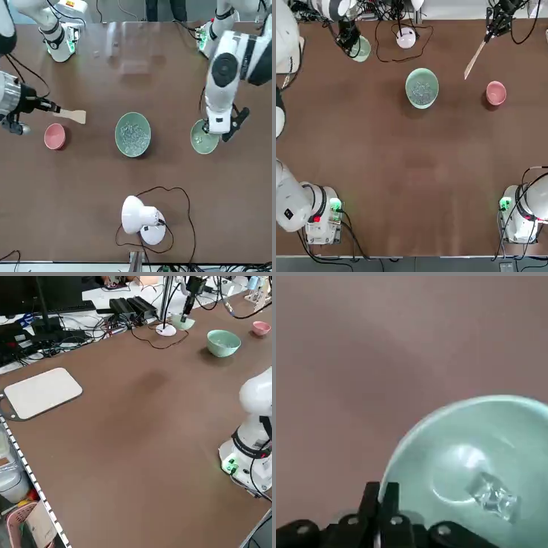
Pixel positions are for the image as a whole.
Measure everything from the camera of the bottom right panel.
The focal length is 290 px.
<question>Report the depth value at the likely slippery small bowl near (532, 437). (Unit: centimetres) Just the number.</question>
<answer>17.4</answer>
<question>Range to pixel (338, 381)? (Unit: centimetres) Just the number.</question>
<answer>44.4</answer>
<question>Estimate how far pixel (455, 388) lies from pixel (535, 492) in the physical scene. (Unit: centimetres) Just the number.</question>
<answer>24.3</answer>
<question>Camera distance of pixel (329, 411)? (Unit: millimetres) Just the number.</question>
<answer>451</answer>
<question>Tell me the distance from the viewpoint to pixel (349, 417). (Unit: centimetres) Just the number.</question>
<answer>44.4</answer>
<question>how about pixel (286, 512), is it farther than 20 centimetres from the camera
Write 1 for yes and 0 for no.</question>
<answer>1</answer>
